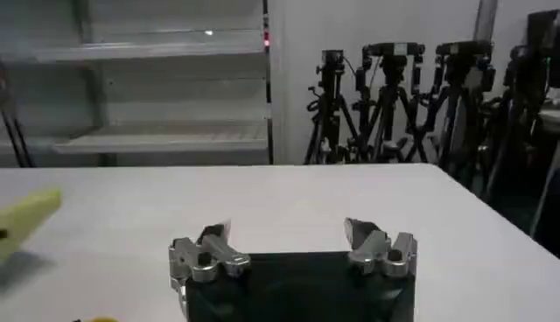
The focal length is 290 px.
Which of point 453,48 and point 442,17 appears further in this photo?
point 442,17

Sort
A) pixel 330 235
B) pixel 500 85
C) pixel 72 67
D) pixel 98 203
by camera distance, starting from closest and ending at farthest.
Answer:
1. pixel 330 235
2. pixel 98 203
3. pixel 72 67
4. pixel 500 85

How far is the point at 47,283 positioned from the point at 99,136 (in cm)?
113.4

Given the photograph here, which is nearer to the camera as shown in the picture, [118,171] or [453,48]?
[118,171]

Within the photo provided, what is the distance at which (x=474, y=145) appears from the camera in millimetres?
1228

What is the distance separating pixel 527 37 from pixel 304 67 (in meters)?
1.167

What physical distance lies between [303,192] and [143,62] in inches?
49.37

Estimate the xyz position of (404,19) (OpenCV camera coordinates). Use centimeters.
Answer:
(62.9, -76.1, 149.1)

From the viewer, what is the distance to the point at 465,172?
1287 millimetres

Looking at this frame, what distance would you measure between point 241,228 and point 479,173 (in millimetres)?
1274

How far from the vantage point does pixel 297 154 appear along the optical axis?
1.641 m

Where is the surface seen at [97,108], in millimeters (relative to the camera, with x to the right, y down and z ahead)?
(-955, -296, 1476)

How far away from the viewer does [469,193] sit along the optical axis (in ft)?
1.752

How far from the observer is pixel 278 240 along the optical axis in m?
0.416

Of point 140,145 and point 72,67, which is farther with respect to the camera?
point 72,67

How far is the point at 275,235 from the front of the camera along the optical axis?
426 mm

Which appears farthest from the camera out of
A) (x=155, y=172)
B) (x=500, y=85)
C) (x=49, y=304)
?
(x=500, y=85)

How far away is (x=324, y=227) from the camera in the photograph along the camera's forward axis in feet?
1.463

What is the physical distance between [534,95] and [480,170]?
34.8 centimetres

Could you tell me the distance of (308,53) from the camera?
150.6 cm

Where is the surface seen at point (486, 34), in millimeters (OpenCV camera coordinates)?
(1058, -689, 1496)

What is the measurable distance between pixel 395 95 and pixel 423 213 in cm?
87.0

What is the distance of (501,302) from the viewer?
29.9 cm
